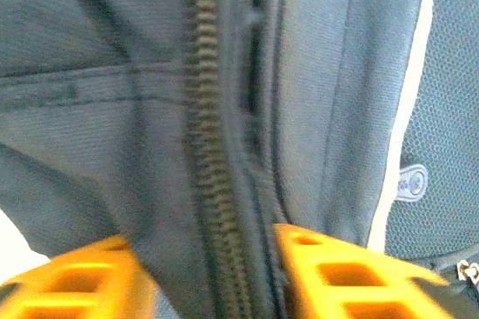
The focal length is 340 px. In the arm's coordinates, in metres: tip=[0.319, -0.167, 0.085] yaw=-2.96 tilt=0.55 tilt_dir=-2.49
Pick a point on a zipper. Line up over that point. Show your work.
Zipper: at (202, 129)
Going straight down, the gripper lands at: (209, 241)
Gap right in the image ≈ -0.012 m
Gap up in the image ≈ 0.037 m
Image right, in the arm's axes = (cos(yaw), sin(yaw)) = (cos(-2.96), sin(-2.96)) = (-0.984, -0.181)
Image up, in the arm's axes = (-sin(yaw), cos(yaw)) = (0.181, -0.984)
Move = gap right · image right + gap up · image up = -0.012 · (-0.984, -0.181) + 0.037 · (0.181, -0.984) = (0.019, -0.034) m
New position = tip + move = (0.319, -0.167) + (0.019, -0.034) = (0.338, -0.201) m
Distance to move = √(0.019² + (-0.034)²) = 0.039 m
Lined up already (within 0.02 m)? 0.039 ≥ 0.02, so no
